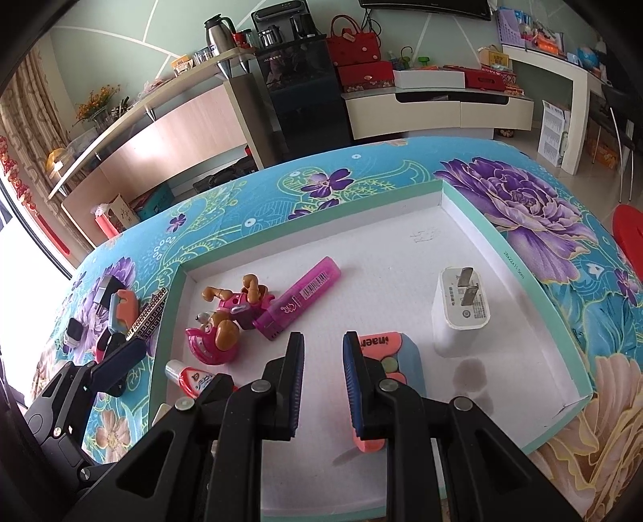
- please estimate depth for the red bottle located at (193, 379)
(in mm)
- About 152 millimeters
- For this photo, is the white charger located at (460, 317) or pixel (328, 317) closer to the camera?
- The white charger located at (460, 317)
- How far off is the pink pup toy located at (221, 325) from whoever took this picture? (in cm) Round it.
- About 16 centimeters
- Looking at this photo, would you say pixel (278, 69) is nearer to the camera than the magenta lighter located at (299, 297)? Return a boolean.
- False
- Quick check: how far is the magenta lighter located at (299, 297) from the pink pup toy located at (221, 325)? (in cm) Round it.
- About 6 centimeters
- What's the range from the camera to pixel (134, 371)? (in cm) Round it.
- About 20 centimeters
